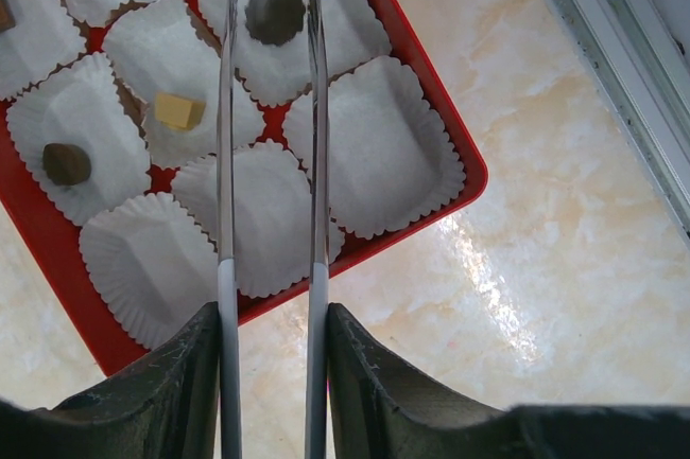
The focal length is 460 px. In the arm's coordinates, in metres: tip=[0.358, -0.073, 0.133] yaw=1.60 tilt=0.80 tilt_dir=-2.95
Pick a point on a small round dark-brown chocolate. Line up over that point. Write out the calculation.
Small round dark-brown chocolate: pixel (65, 159)
Spot straight below the gripper: (310, 273)
Offset right in the picture ≈ -0.139 m
Offset up in the picture ≈ 0.061 m
Picture right, in the arm's axes = (cos(yaw), sin(yaw)) = (cos(1.60), sin(1.60)) = (-0.029, 1.000)
Picture up, in the arm's axes = (-sin(yaw), cos(yaw)) = (-1.000, -0.029)
Move = offset right × picture right + offset up × picture up = -0.139 × (-0.029, 1.000) + 0.061 × (-1.000, -0.029) = (-0.057, -0.141) m
Goal = tip + move = (0.358, -0.073) + (-0.057, -0.141) = (0.301, -0.214) m
Length of the move = √((-0.057)² + (-0.141)²) = 0.152 m
Lined up before the move (within 0.02 m)? 0.152 ≥ 0.02, so no
